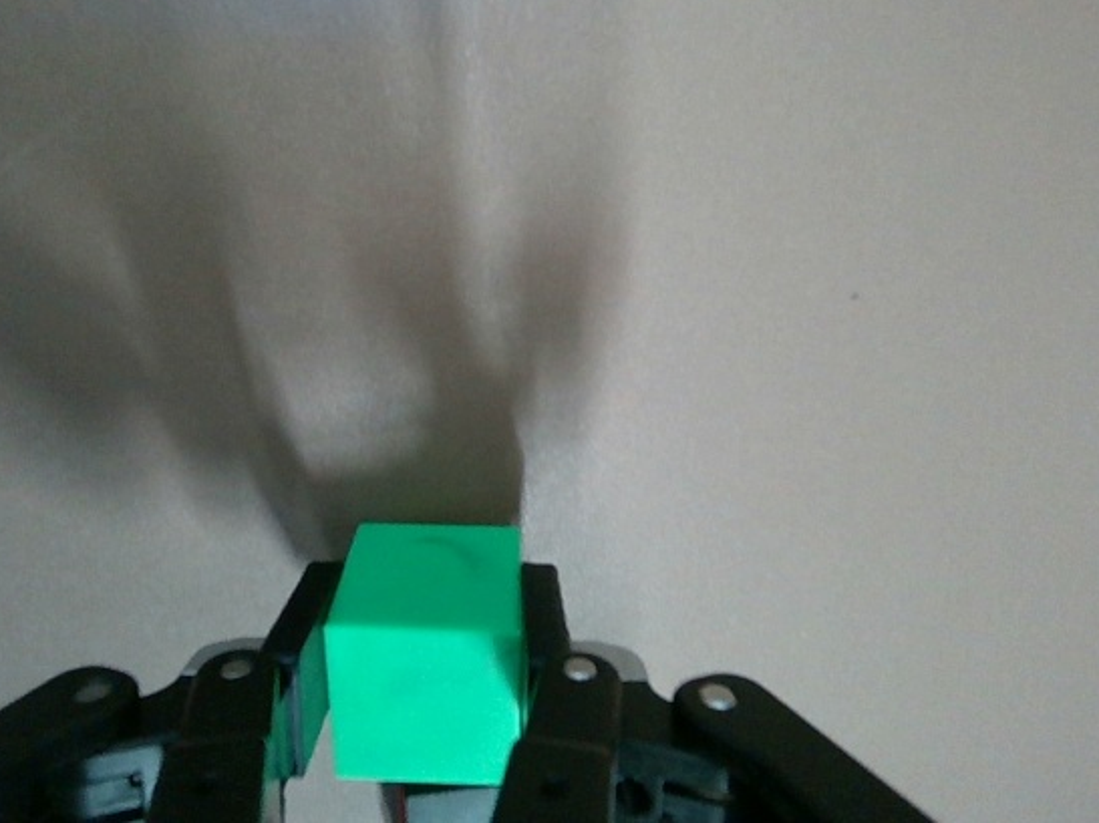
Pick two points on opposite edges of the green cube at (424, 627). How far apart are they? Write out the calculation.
True size: about 4.7 cm
Endpoints: (424, 526), (424, 783)
Size in the image = 783 - 526 = 257 px
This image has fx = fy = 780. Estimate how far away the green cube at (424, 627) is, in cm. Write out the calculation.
Distance = focal length * true size / size in the image = 780 * 4.7 / 257 = 14.3 cm
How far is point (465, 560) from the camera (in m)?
0.154
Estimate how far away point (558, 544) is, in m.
0.180
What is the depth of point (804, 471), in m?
0.181
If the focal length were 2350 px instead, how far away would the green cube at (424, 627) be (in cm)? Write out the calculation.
Distance = focal length * true size / size in the image = 2350 * 4.7 / 257 = 43.0 cm
